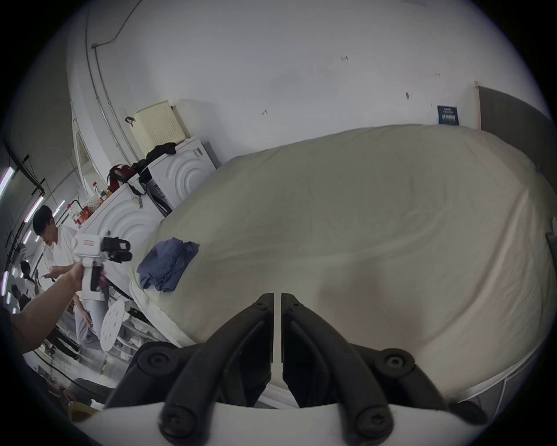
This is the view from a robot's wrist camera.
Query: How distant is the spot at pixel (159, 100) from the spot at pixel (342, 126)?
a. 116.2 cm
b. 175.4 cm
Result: b
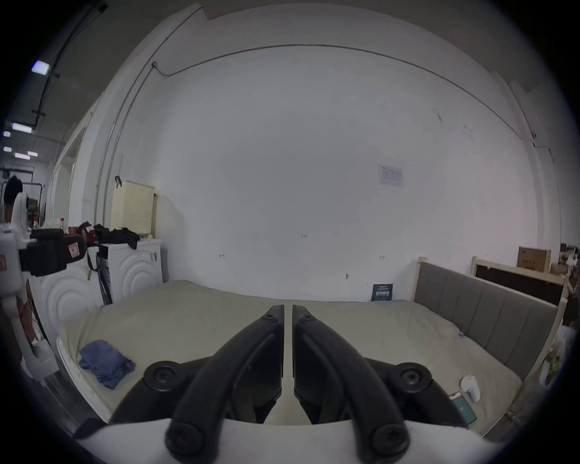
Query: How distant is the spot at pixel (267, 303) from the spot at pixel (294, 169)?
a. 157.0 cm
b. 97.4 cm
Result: b
